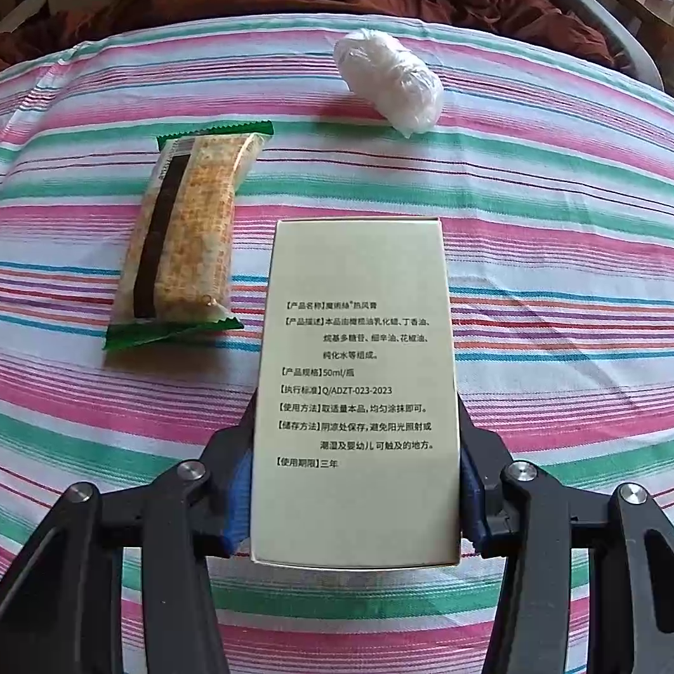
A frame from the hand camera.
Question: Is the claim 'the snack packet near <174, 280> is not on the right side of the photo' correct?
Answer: yes

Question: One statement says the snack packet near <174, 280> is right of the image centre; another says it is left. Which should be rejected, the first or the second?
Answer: the first

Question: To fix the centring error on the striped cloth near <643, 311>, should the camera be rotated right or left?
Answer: right

